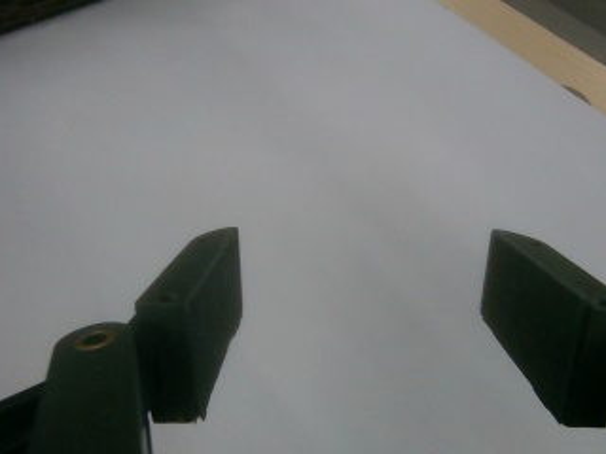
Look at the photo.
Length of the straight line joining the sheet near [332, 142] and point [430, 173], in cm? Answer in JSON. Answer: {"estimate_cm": 7.9}
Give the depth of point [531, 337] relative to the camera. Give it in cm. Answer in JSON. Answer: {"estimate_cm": 7.9}
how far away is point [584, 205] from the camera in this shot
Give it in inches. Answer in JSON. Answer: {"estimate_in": 11.7}
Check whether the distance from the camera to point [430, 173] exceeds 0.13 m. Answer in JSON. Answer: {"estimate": true}
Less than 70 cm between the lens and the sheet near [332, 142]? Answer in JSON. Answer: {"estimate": true}
